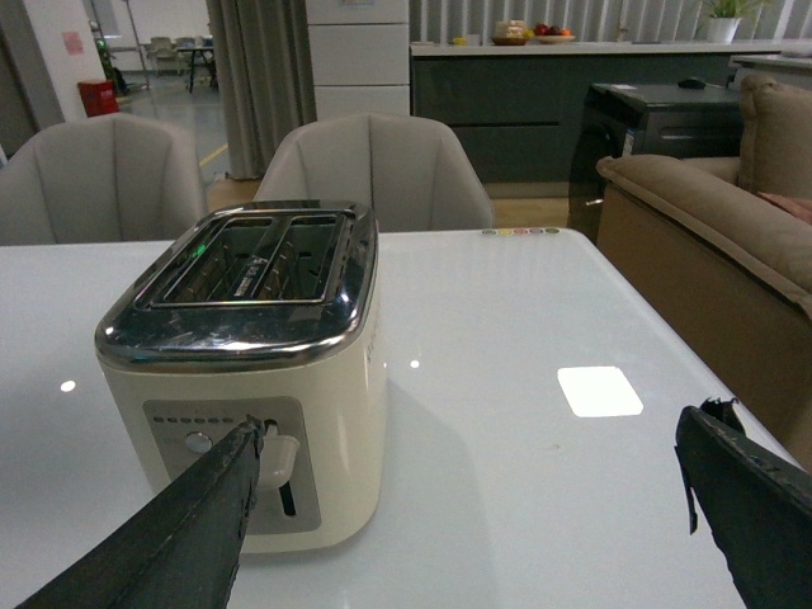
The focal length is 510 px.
The toaster at (248, 368) lies roughly 17.7 cm from the fingertips.
